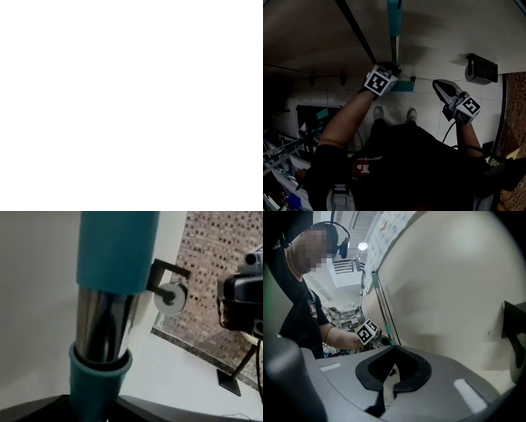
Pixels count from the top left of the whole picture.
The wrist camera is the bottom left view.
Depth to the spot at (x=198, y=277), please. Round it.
about 82 in

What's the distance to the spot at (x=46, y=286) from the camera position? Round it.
about 5 in

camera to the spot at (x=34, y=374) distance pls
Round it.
about 6 in

